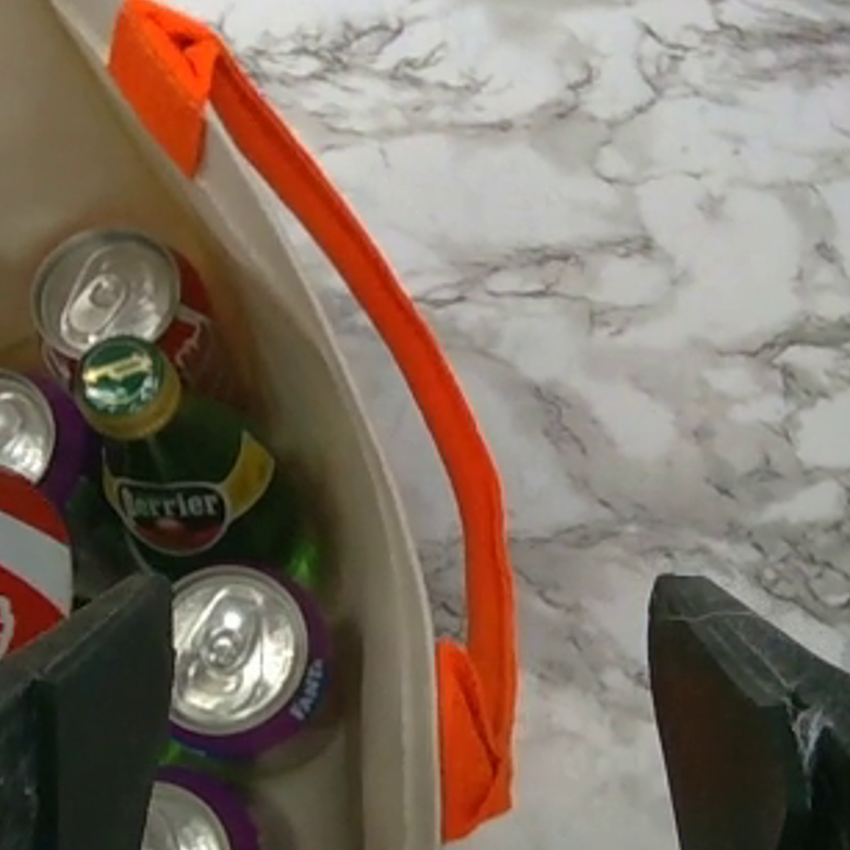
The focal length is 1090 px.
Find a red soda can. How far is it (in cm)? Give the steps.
Pixel: (109, 286)
Endpoints: (35, 300), (211, 316)
Apparent size = √((211 − 35)² + (316 − 300)²) = 177 px
Actual size ≈ 6.2 cm
Distance from the camera = focal length × actual size ÷ apparent size = 1090 × 6.2 ÷ 177 = 38.2 cm
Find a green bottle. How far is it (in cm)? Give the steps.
Pixel: (200, 496)
Endpoints: (118, 508), (259, 437)
Apparent size = √((259 − 118)² + (508 − 437)²) = 158 px
Actual size ≈ 5.3 cm
Distance from the camera = focal length × actual size ÷ apparent size = 1090 × 5.3 ÷ 158 = 36.6 cm
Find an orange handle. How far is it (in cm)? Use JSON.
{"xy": [175, 73], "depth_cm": 25.3}
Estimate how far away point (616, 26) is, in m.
0.578
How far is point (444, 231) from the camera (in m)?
0.535
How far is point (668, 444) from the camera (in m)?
0.502
